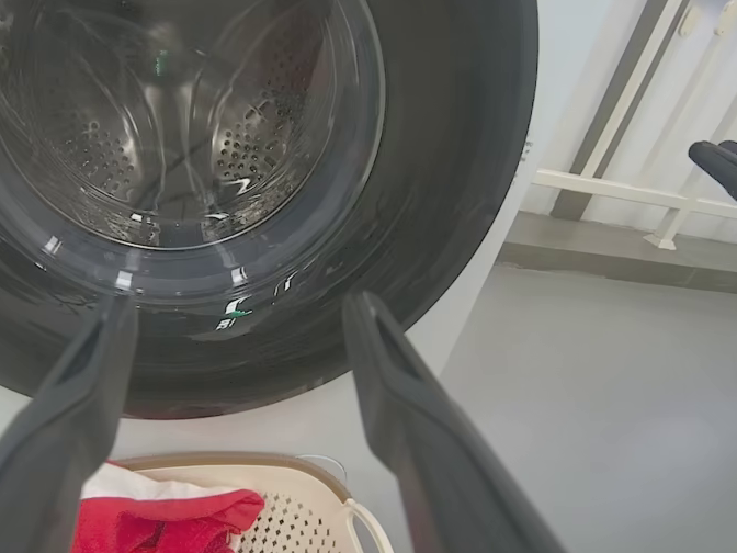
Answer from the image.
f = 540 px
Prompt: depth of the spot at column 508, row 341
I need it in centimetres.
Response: 118.0 centimetres

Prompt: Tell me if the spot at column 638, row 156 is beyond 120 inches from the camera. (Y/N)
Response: N

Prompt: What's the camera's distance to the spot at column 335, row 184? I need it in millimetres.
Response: 414 millimetres

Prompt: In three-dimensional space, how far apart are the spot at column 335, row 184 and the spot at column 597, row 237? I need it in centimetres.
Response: 150.6 centimetres

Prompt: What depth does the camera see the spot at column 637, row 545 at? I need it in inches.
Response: 31.6 inches

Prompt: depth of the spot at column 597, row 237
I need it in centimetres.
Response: 175.5 centimetres

